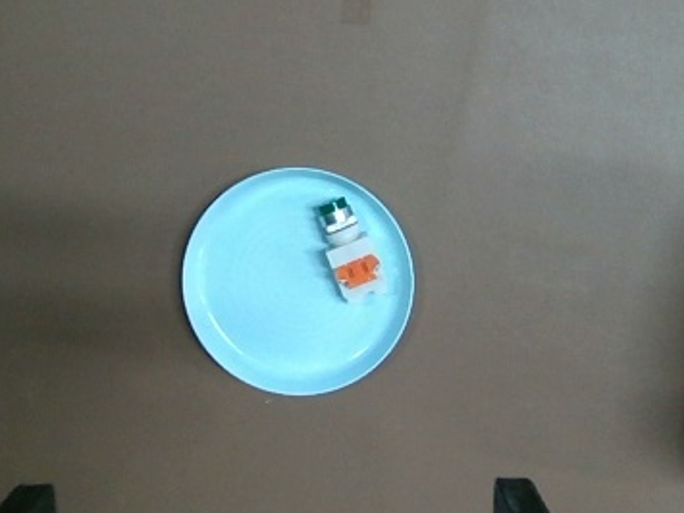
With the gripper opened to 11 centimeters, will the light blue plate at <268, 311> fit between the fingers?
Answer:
No
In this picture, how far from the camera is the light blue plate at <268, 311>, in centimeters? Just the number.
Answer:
61
